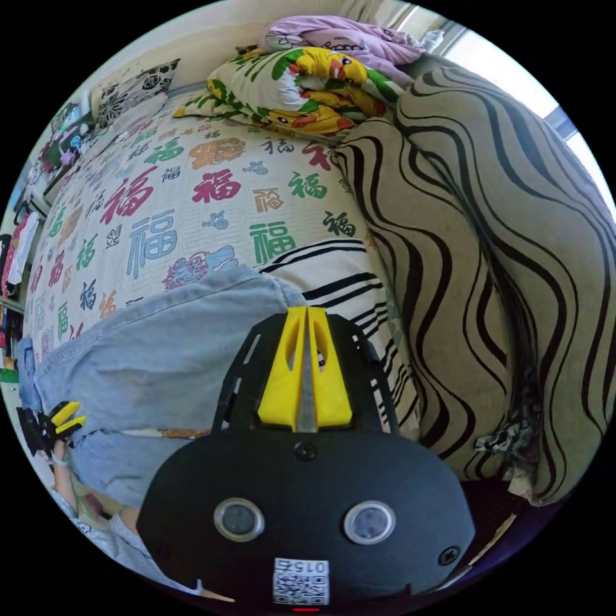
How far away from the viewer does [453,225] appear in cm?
24.6

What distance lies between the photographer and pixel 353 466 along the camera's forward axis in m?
0.041

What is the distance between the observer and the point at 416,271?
32.2cm

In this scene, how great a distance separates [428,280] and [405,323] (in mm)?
111

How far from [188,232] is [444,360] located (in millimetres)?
578

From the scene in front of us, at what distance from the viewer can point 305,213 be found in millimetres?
392

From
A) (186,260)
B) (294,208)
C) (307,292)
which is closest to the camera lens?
(307,292)

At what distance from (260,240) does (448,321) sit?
40.0 centimetres

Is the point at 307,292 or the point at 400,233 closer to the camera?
the point at 307,292

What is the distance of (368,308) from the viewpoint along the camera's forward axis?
0.854ft

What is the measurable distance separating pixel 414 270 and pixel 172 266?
0.483 m

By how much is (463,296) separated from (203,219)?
0.535 meters

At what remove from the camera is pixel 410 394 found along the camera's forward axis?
1.004 feet

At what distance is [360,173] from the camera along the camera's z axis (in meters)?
0.379

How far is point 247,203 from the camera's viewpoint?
1.182 ft

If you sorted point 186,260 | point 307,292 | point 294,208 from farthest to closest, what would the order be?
point 294,208, point 186,260, point 307,292

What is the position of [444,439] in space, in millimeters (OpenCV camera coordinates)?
(292, 275, 273)

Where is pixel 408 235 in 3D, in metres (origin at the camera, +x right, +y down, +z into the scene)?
(0.199, -0.159, 0.322)

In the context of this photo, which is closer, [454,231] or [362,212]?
[454,231]

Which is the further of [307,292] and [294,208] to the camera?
[294,208]

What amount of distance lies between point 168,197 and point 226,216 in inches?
7.50

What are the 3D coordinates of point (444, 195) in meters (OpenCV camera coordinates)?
(0.257, -0.225, 0.248)

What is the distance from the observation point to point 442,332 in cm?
28.8
